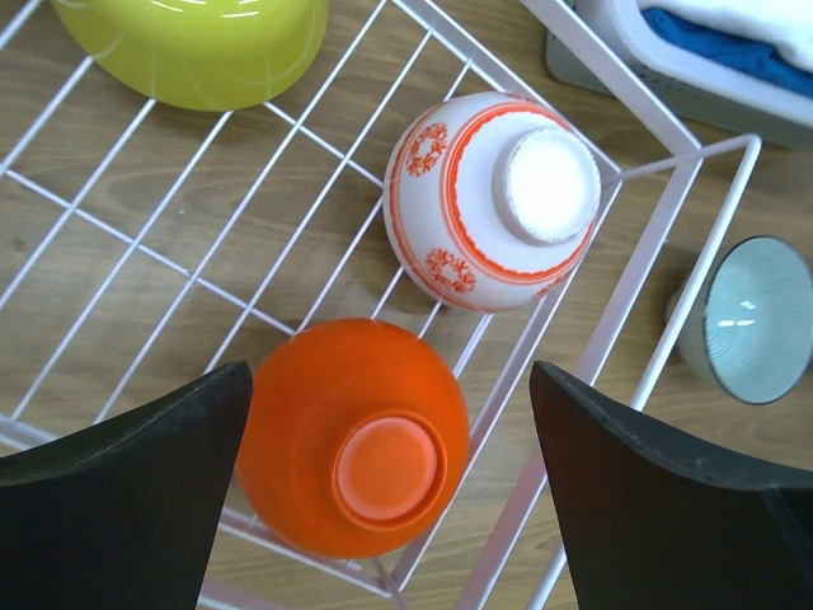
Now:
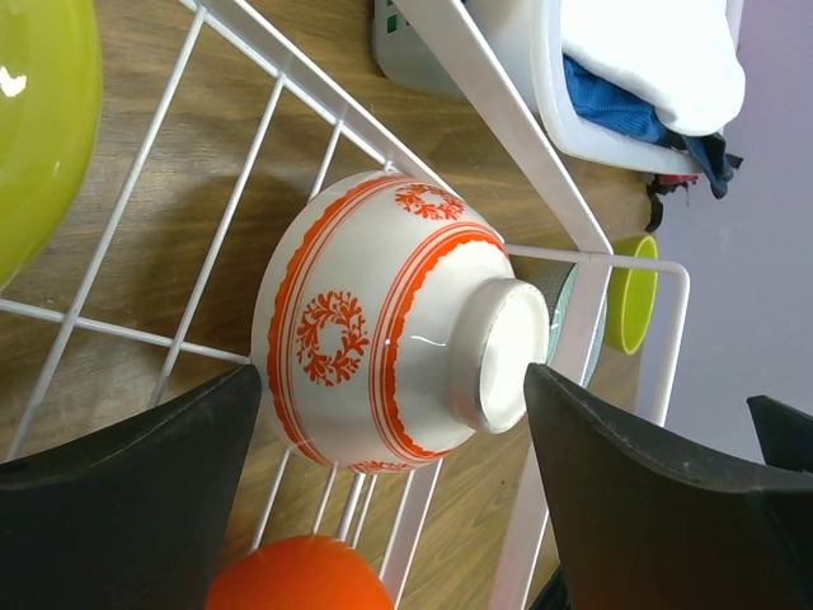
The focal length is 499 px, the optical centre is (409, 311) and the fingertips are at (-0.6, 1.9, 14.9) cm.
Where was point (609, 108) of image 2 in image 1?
[720, 51]
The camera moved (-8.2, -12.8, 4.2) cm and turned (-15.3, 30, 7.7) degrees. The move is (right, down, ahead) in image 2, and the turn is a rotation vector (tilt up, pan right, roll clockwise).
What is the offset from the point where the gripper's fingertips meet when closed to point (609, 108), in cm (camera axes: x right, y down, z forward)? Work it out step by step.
In image 1: (720, 51)
Lens distortion: small
Corrected for the turn = (720, 51) rotated by (15.3, -30, -7.7) degrees = (406, -115)
Shift in y = -115 - 108 = -223 px
Pixels from centre = -115 - 311 = -426 px
Depth = (focal length * move down - pixels from centre * move ahead) / shift = (499 * (-12.8) - (-426) * 4.2) / (-223) = (-6387.2 - (-1789.2)) / (-223) = -4598 / (-223) = 20.6 cm
Right of the camera = (x - centre x) * depth / focal length = (609 - 409) * 20.6 / 499 = 8.3 cm
Down from the camera = (y - centre y) * depth / focal length = (108 - 311) * 20.6 / 499 = -8.4 cm
Offset = (right, down, depth) - fingertips = (8.3, -8.4, 20.6) - (-0.6, 1.9, 14.9) = (8.9, -10.3, 5.7) cm
Between the fingers? no
